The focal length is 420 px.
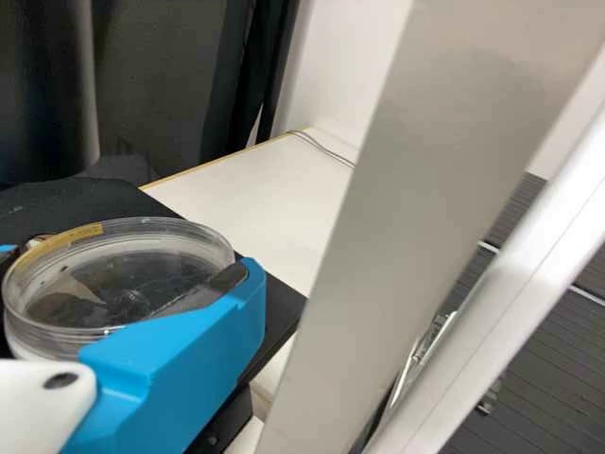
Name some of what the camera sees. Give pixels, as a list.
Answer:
- petri dish (124, 274)

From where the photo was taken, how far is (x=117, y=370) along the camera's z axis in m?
0.080
